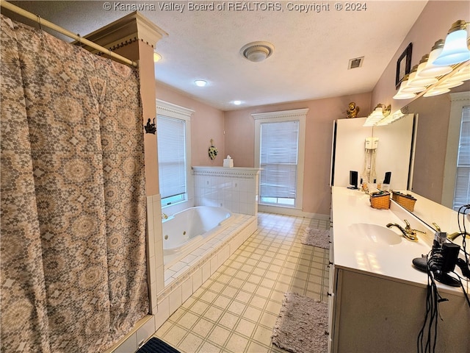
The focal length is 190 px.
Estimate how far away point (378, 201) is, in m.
1.847
